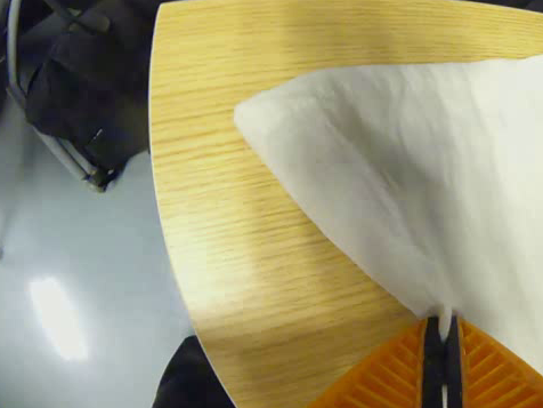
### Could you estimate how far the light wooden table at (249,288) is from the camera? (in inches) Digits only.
5.9

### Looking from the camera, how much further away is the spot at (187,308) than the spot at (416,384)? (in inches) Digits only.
2.2

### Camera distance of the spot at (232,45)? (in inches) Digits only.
6.1

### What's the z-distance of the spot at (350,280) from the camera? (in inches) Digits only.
6.0

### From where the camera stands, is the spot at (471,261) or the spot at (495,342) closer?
spot at (495,342)

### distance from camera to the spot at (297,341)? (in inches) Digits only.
5.9

